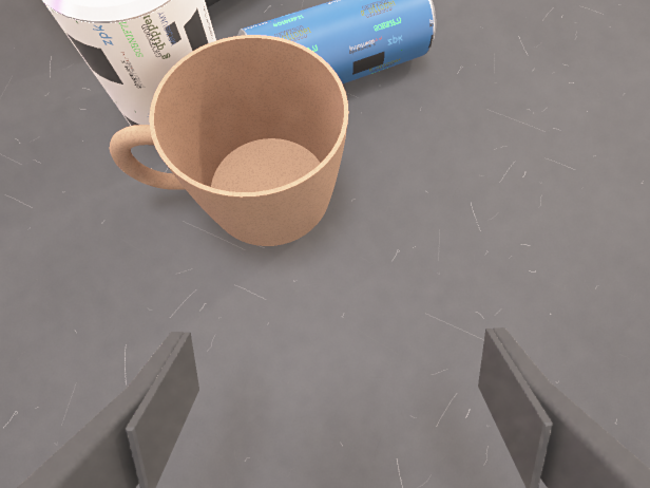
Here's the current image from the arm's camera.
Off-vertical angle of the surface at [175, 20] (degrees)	0
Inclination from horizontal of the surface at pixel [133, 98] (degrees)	90
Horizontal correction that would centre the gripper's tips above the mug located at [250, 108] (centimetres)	12.6
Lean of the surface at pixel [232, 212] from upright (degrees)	3
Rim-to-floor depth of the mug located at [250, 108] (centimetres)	8.1
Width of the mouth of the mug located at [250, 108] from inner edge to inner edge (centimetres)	9.1
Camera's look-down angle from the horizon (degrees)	70
